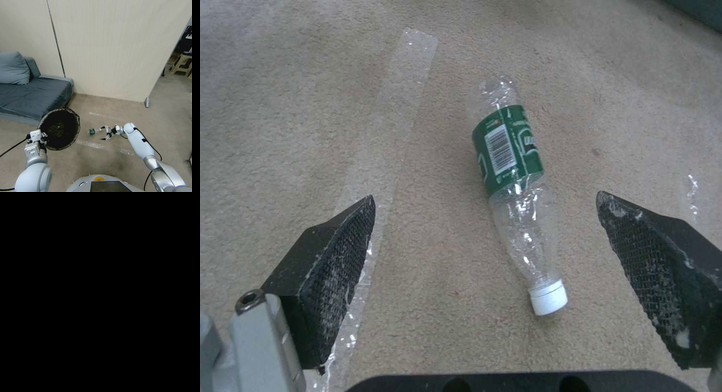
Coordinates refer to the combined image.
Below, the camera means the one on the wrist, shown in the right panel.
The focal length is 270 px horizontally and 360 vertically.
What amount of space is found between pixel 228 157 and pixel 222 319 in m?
0.111

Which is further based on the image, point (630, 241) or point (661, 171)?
point (661, 171)

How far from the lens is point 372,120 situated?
0.964 feet

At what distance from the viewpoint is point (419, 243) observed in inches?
10.18

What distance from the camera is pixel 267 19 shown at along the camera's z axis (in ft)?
1.002

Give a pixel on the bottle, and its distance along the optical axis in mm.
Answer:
(513, 179), 244 mm

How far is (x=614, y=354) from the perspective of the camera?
0.880 ft

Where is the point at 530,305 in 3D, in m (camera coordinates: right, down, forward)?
(0.069, 0.081, 0.265)

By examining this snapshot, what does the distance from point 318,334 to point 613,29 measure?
59.5 centimetres

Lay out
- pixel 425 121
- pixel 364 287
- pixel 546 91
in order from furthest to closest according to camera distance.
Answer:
pixel 546 91
pixel 425 121
pixel 364 287

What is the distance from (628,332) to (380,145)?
305 mm

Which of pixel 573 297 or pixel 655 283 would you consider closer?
pixel 655 283

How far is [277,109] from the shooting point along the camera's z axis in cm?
26.9

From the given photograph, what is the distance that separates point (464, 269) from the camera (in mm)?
261

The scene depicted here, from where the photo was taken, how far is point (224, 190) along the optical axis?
23.2cm

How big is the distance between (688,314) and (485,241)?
205mm

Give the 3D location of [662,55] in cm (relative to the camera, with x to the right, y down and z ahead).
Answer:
(38.9, -20.5, 50.8)

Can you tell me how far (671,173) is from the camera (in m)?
0.392
